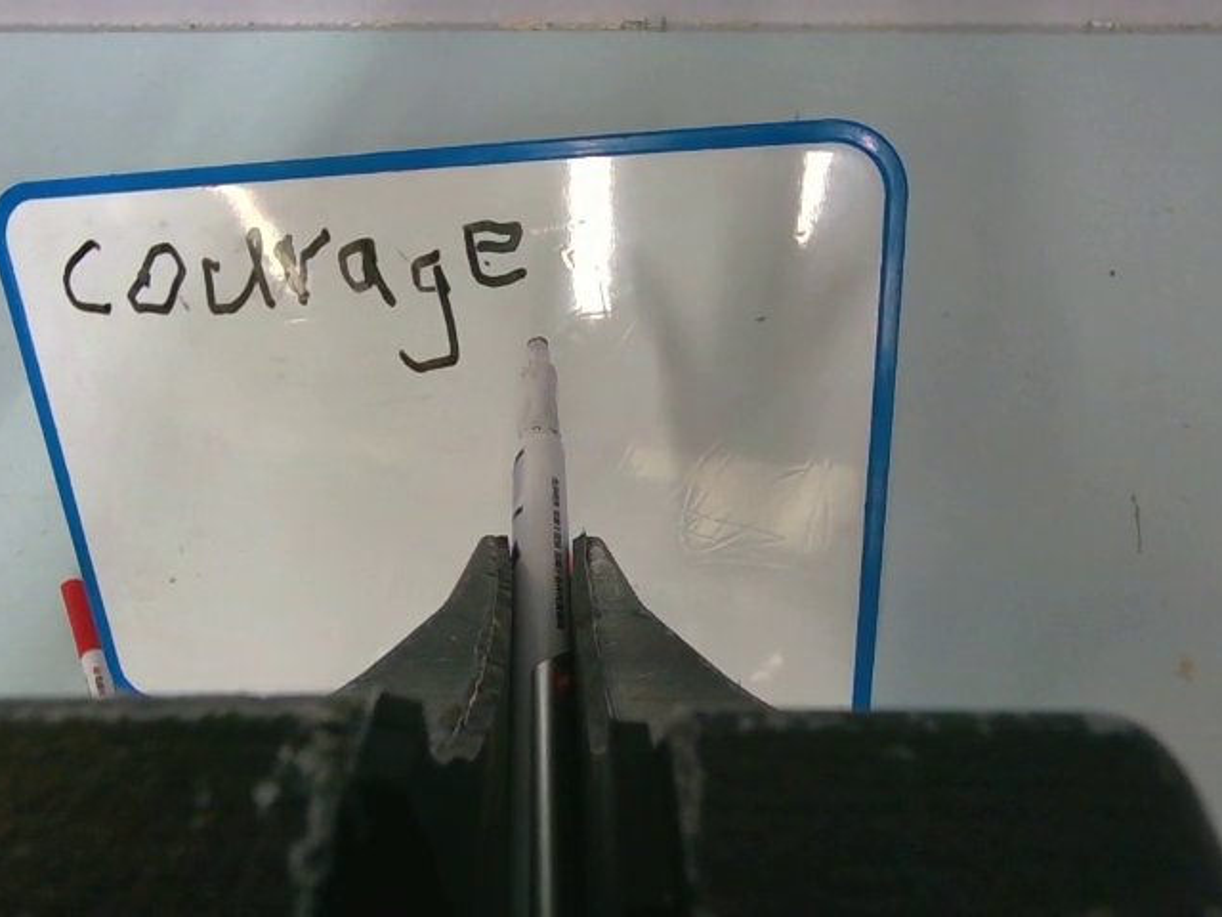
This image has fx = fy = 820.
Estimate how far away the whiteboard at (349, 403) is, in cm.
28.5
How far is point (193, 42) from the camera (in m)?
0.629
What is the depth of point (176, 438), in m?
0.296
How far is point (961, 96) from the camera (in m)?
0.461
